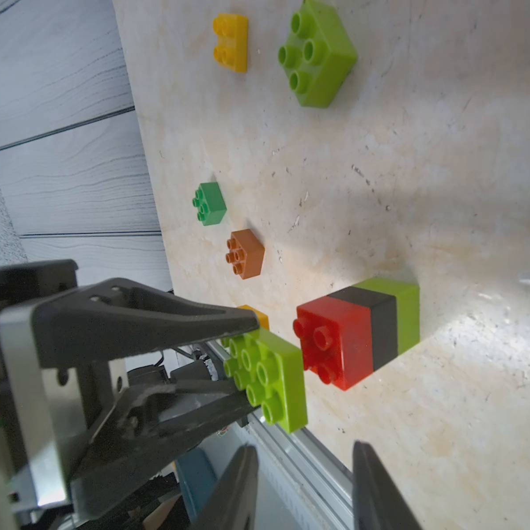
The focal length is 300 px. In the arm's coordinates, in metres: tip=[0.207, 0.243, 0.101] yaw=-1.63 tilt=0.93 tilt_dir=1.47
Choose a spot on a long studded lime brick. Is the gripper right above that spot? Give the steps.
Long studded lime brick: at (278, 381)
Spot straight below the gripper: (457, 344)
Offset right in the picture ≈ -0.026 m
Offset up in the picture ≈ 0.005 m, ignoring height (the point only appears below the landing spot because of the viewpoint)
Picture right, in the arm's axes = (cos(yaw), sin(yaw)) = (cos(-1.63), sin(-1.63)) = (-0.059, -0.998)
Picture up, in the arm's axes = (-sin(yaw), cos(yaw)) = (0.998, -0.059)
Move = offset right × picture right + offset up × picture up = -0.026 × (-0.059, -0.998) + 0.005 × (0.998, -0.059) = (0.007, 0.026) m
Target = tip + move = (0.207, 0.243) + (0.007, 0.026) = (0.214, 0.269) m
Length of the move = √(0.007² + 0.026²) = 0.027 m
Lined up (within 0.02 m)? 0.027 ≥ 0.02, so no
